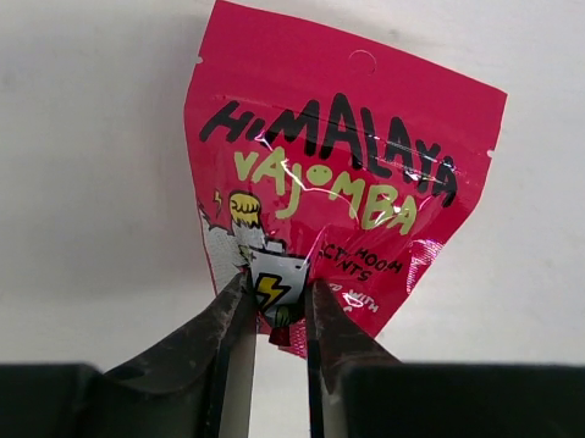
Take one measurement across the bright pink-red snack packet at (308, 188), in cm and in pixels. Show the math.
Physical size ≈ 7.9 cm
Edge pixels: (190, 152), (452, 233)
Size in pixels = √((452 − 190)² + (233 − 152)²) = 274 px
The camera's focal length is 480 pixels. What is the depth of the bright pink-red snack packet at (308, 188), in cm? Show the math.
Distance from the camera = focal length × physical size / size in pixels = 480 × 7.9 / 274 = 13.8 cm
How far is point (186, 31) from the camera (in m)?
0.157
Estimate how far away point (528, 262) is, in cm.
21.0
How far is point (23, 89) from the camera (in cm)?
15.3
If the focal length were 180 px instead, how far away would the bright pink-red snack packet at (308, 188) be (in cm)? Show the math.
Distance from the camera = focal length × physical size / size in pixels = 180 × 7.9 / 274 = 5.2 cm
